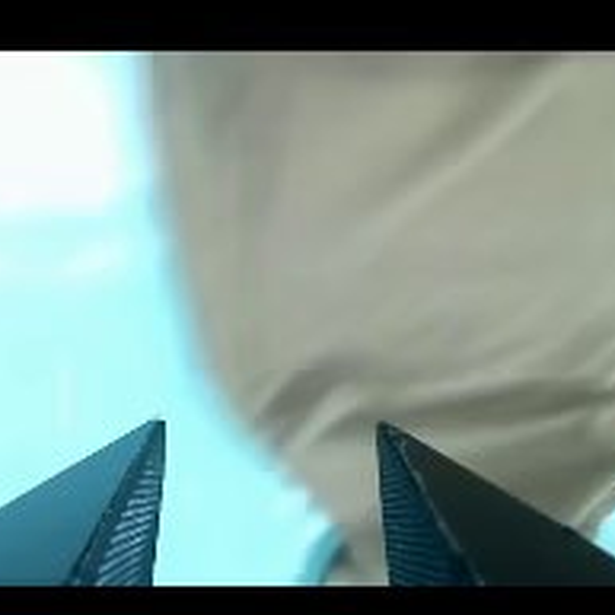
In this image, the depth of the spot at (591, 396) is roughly 33 centimetres.
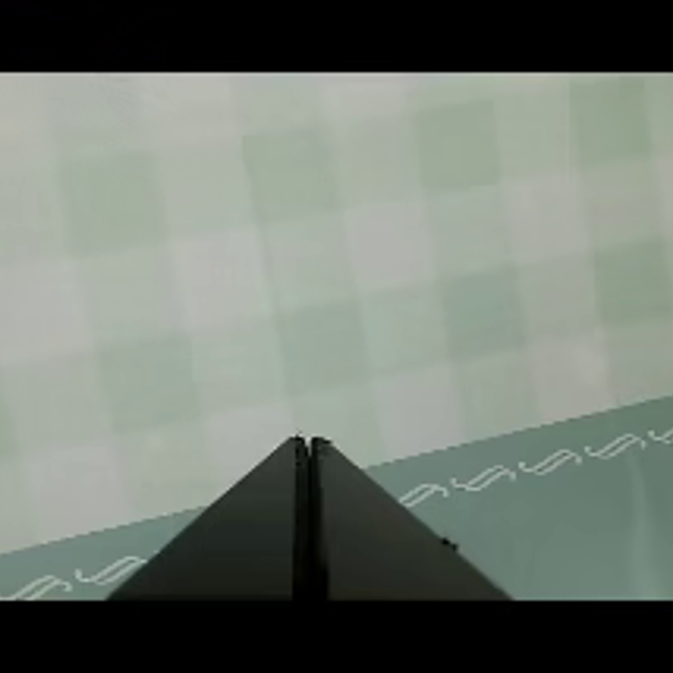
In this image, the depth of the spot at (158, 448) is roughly 33 centimetres.
